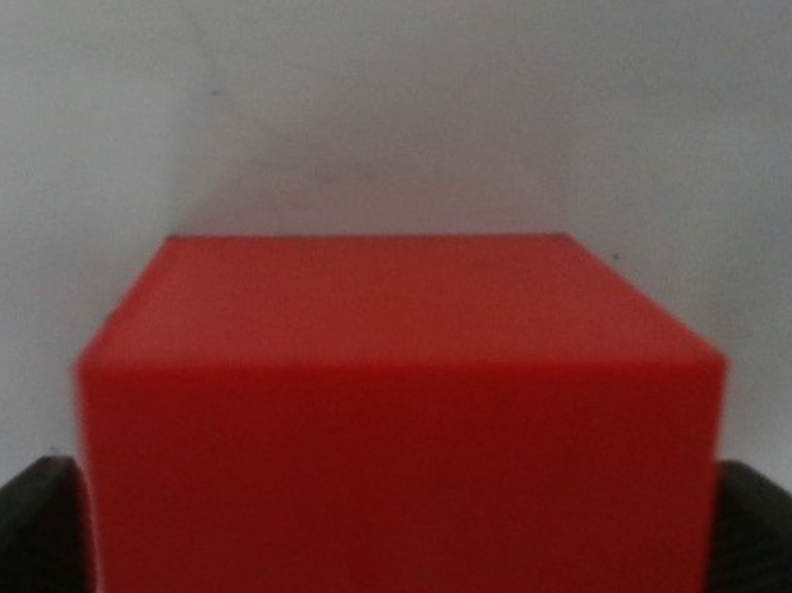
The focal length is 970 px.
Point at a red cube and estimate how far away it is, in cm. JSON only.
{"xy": [403, 414], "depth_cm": 8.6}
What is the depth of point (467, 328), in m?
0.092
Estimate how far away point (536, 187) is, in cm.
12.2
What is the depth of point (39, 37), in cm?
11.4
